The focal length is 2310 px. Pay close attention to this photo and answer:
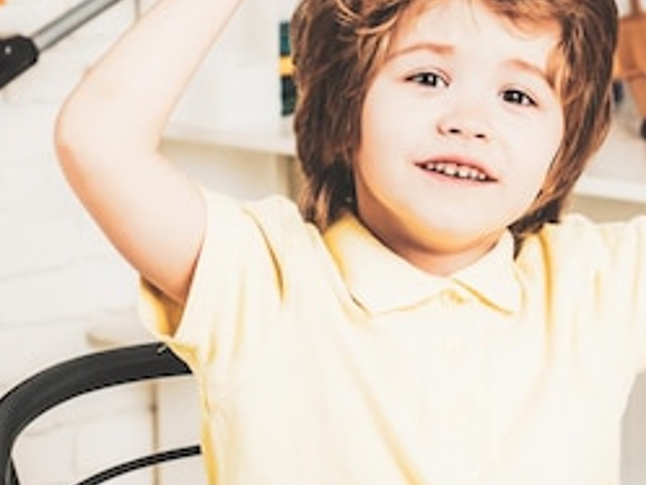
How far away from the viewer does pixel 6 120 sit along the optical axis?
2.96m

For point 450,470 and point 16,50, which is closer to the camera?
point 450,470

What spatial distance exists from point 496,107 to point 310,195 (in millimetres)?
187

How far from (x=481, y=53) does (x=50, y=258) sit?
158 centimetres

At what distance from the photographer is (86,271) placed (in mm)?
3085

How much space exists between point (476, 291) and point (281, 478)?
18cm

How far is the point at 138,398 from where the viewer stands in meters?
3.19

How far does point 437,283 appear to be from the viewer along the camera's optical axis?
62.3 inches

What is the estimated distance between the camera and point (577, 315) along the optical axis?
1.62 meters

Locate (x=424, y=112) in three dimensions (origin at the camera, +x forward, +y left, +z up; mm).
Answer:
(1532, -67, 86)

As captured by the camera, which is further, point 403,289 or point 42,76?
point 42,76

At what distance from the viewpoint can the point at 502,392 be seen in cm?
158

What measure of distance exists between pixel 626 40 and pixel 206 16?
1.42 m

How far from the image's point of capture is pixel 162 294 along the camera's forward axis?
5.08 feet

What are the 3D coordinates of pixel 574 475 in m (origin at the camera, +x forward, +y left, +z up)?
(1.60, -0.17, -0.16)

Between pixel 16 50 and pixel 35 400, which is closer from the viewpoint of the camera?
pixel 35 400

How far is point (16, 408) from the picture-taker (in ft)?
5.19

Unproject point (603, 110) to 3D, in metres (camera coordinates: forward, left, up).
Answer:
(1.66, -0.20, 0.10)

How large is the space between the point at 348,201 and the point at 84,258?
1.47 meters

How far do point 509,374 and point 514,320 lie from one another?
0.14ft

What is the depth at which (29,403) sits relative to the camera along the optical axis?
1607 millimetres
